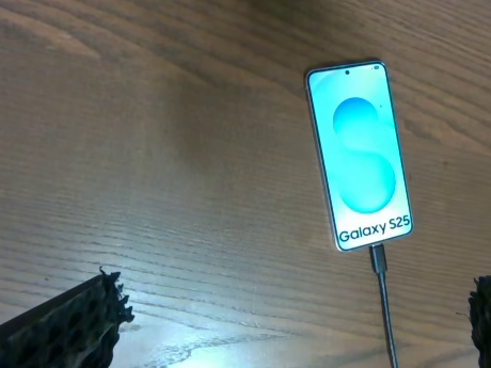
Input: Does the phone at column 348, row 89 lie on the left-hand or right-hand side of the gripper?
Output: Right
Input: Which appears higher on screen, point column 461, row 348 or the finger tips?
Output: The finger tips
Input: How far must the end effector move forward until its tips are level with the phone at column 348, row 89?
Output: 0.21 metres
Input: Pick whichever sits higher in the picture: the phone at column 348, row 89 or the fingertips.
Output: The phone at column 348, row 89
